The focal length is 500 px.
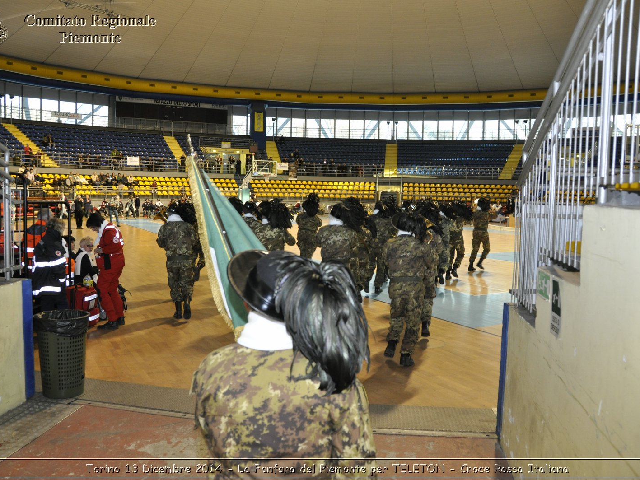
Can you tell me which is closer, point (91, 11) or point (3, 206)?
point (3, 206)

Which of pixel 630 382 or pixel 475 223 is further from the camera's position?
pixel 475 223

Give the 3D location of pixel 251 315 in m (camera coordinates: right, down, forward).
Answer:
(-0.21, 0.23, 1.51)

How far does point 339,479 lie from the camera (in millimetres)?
1458

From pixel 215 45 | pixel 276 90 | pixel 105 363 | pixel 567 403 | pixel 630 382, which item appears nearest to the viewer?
pixel 630 382

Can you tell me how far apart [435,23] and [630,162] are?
2522cm

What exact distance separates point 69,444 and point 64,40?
88.8ft

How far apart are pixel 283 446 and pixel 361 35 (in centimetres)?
2729

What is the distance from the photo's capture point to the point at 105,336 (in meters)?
5.97

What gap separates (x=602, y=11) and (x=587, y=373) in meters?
1.56

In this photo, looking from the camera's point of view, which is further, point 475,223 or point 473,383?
point 475,223

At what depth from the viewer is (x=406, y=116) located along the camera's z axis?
120 ft

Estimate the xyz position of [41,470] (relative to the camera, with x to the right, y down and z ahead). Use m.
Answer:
(-1.67, 1.39, 3.02)

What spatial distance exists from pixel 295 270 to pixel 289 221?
6171mm

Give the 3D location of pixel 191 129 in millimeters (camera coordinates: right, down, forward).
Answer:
(-8714, -7522, 33893)

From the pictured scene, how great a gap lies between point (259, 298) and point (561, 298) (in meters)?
1.53

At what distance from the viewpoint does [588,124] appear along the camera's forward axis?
2430 millimetres

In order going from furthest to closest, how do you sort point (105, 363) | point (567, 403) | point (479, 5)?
point (479, 5) → point (105, 363) → point (567, 403)

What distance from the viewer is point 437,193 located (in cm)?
2855

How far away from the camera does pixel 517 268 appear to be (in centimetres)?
360

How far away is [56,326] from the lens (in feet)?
13.3

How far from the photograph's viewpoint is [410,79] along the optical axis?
101 feet

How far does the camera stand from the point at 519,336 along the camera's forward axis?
303 cm
